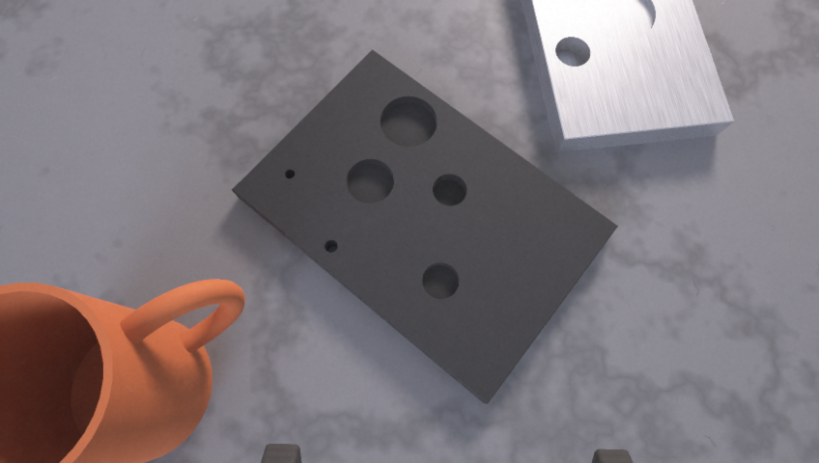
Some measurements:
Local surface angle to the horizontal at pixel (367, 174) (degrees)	0
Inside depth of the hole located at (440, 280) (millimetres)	5
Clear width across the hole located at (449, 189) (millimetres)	18
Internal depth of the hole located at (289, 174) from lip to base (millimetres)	9
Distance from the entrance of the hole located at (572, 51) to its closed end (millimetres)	12
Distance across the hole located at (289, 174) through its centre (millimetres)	5
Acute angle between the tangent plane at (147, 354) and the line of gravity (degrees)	0
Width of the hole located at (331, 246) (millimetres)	7
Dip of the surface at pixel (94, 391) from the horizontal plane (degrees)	0
